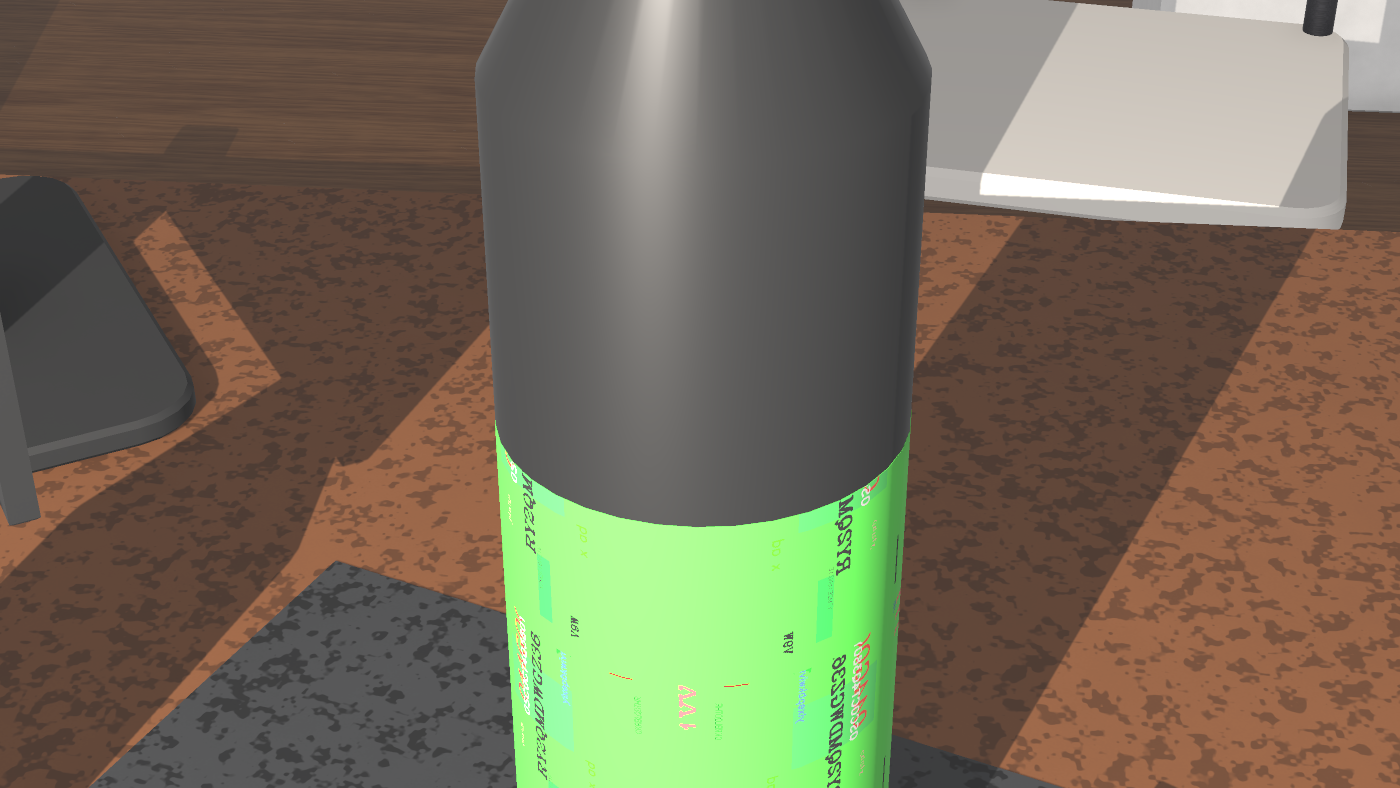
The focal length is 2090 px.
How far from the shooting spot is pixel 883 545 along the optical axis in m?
0.433

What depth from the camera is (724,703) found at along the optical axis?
0.429 m

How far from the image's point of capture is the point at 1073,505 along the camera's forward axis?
68.7cm

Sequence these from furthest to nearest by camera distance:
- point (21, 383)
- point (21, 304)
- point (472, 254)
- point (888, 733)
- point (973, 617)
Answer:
point (472, 254)
point (21, 304)
point (21, 383)
point (973, 617)
point (888, 733)

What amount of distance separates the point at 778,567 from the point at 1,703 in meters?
0.291

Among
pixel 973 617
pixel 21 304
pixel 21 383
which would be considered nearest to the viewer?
pixel 973 617

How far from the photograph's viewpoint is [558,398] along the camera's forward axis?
0.403m

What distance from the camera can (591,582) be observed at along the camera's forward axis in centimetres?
42.0

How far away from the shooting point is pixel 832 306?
38.9 cm

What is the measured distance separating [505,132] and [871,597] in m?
0.127

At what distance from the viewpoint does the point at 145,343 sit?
75.8 cm

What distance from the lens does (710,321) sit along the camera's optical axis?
38.2cm

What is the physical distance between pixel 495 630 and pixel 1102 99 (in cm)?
132.5

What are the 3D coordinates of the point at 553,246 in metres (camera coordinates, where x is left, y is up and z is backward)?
(0.027, 0.027, -0.385)

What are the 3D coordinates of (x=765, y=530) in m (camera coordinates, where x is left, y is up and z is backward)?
(-0.013, -0.027, -0.408)

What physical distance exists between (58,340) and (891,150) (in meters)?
0.463

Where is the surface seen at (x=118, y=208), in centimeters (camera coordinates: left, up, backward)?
(24.3, 7.8, -87.4)

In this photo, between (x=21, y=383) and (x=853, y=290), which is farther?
(x=21, y=383)

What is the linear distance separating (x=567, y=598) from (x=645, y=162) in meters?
0.104

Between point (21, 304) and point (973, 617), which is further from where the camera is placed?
point (21, 304)

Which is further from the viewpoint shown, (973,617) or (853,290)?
(973,617)

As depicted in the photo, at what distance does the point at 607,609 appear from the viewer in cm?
42.2

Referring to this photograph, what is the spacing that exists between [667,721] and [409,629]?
213mm
